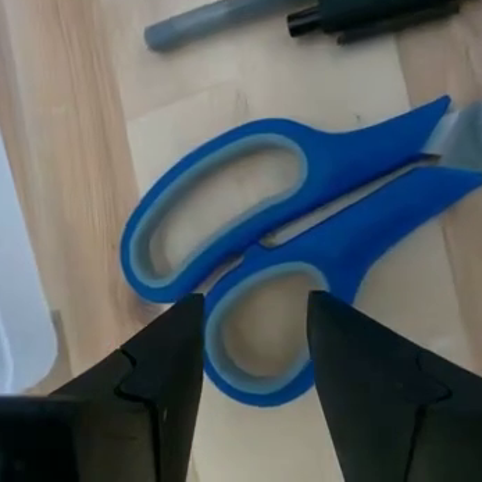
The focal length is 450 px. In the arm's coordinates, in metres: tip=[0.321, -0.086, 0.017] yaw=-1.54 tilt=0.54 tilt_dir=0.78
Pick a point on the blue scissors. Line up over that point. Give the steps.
Blue scissors: at (325, 239)
Going straight down, the gripper lands at: (285, 304)
Gap right in the image ≈ 0.015 m
Gap up in the image ≈ 0.019 m
Image right, in the arm's axes = (cos(yaw), sin(yaw)) = (cos(-1.54), sin(-1.54)) = (0.031, -1.000)
Image up, in the arm's axes = (-sin(yaw), cos(yaw)) = (1.000, 0.031)
Move = gap right × image right + gap up × image up = 0.015 × (0.031, -1.000) + 0.019 × (1.000, 0.031) = (0.019, -0.014) m
Goal = tip + move = (0.321, -0.086) + (0.019, -0.014) = (0.340, -0.100) m
Distance to move = √(0.019² + (-0.014)²) = 0.024 m
Lined up before the move (within 0.02 m)? 0.024 ≥ 0.02, so no
